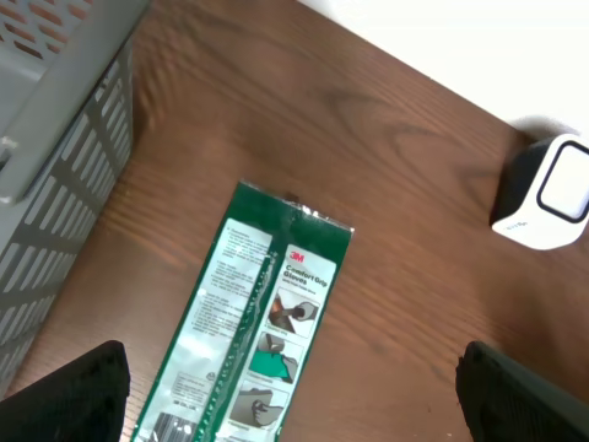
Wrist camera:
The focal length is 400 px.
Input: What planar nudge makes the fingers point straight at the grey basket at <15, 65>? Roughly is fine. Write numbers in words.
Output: left: twenty-six centimetres and up: four centimetres
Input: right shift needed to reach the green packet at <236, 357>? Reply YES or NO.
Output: NO
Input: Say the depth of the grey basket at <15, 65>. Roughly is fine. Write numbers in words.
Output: thirty-seven centimetres
